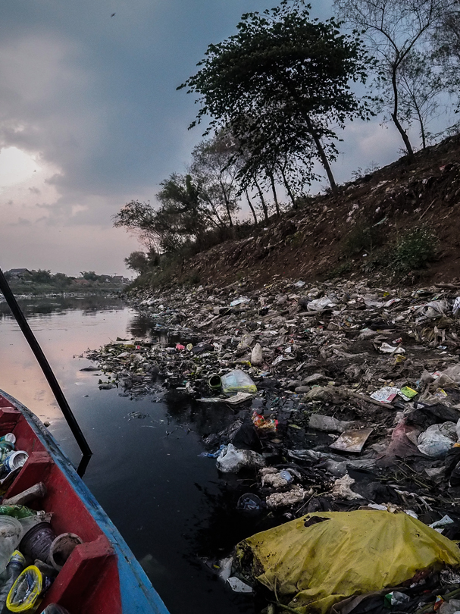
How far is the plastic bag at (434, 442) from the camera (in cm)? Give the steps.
Endpoints: (417, 440), (454, 440)
Actual size ≈ 23.1 cm
Size in pixels = 454 - 417 = 37 px
Focal length ≈ 370 px
Depth = focal length × actual size / size in pixels = 370 × 23.1 / 37 = 231.0 cm
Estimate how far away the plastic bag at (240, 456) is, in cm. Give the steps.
Endpoints: (221, 453), (263, 466)
Actual size ≈ 29.3 cm
Size in pixels = √((263 - 221)² + (466 - 453)²) = 44 px
Depth = focal length × actual size / size in pixels = 370 × 29.3 / 44 = 246.4 cm
